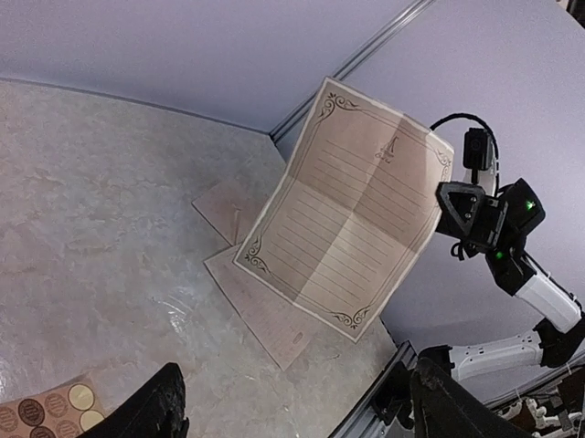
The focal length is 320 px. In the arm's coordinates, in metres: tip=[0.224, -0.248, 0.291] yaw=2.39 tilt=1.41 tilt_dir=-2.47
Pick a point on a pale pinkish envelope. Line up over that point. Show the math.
Pale pinkish envelope: at (281, 326)
Where the gripper would land: below the image
Gap right in the image ~ 0.231 m
Gap up in the image ~ 0.250 m
Image right, in the arm's axes = (cos(yaw), sin(yaw)) = (cos(2.39), sin(2.39)) = (-0.731, 0.683)
Image up, in the arm's axes = (-sin(yaw), cos(yaw)) = (-0.683, -0.731)
Move = gap right * image right + gap up * image up = 0.231 * (-0.731, 0.683) + 0.250 * (-0.683, -0.731) = (-0.340, -0.025) m
Target = tip + move = (0.224, -0.248) + (-0.340, -0.025) = (-0.116, -0.273) m
Length of the move = sqrt((-0.340)**2 + (-0.025)**2) = 0.341 m
Lined up before moving (within 0.02 m)? 0.341 >= 0.02, so no
